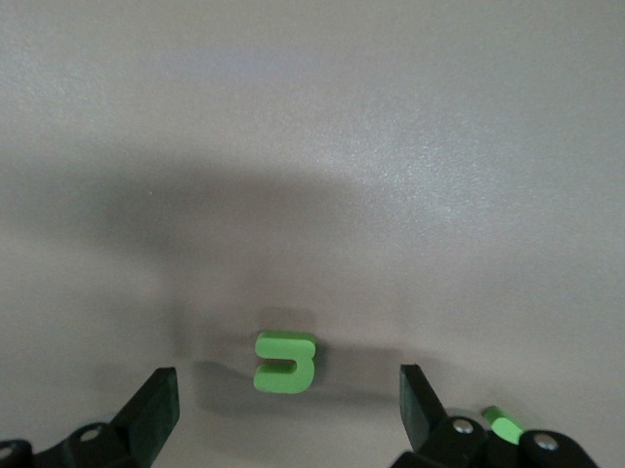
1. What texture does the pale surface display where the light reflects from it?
Fine and grainy
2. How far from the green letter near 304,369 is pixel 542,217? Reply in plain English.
Around 11.3 centimetres, point to point.
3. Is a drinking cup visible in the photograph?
No, there is no drinking cup visible in the photograph.
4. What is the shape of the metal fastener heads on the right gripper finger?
Round
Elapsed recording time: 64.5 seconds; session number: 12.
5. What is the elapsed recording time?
64.5 seconds
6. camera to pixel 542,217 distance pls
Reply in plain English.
The depth is 15.1 centimetres.
